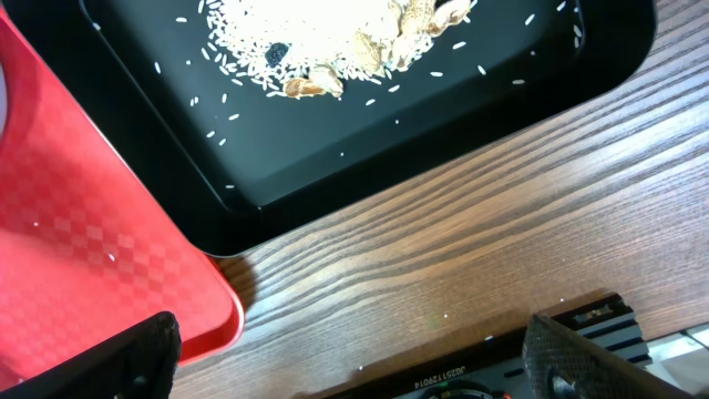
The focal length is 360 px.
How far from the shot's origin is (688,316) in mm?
274

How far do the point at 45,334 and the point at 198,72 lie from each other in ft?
0.981

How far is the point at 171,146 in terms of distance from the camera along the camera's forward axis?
234mm

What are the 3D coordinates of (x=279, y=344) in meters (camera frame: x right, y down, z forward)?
(-0.063, 0.128, 0.316)

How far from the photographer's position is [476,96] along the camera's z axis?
0.696ft

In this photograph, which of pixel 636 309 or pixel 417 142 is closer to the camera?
pixel 417 142

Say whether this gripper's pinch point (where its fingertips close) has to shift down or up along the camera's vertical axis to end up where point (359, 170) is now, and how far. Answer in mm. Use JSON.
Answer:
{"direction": "up", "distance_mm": 53}

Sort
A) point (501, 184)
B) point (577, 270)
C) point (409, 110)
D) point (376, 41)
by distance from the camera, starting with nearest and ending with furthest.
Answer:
1. point (376, 41)
2. point (409, 110)
3. point (501, 184)
4. point (577, 270)

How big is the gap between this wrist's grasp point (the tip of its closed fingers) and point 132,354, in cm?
5.0

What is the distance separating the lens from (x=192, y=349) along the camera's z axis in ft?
1.028

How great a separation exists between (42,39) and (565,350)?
25.8 centimetres

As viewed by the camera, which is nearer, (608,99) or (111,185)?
(608,99)

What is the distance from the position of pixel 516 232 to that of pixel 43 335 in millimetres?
423

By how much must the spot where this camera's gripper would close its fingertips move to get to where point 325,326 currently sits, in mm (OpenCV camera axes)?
(-22, 73, 209)

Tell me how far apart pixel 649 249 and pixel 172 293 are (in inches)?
14.34

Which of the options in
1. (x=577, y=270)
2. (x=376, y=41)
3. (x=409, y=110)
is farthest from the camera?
(x=577, y=270)

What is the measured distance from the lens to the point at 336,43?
201 millimetres

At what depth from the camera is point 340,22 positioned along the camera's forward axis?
0.196 metres

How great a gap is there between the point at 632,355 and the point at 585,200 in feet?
0.430

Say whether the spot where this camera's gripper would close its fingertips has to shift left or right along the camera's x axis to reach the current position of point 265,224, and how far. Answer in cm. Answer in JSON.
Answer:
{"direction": "left", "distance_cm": 5.7}

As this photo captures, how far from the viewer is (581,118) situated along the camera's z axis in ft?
0.709

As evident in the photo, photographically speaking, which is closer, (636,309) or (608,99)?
(608,99)

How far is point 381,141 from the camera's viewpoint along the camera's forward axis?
0.228m

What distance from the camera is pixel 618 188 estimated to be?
23.4 cm

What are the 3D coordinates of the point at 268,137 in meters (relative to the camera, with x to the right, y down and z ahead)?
(-0.053, -0.039, 0.232)

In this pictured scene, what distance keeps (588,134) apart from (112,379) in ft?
0.841

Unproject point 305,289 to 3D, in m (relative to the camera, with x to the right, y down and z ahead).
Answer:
(-0.037, 0.073, 0.288)
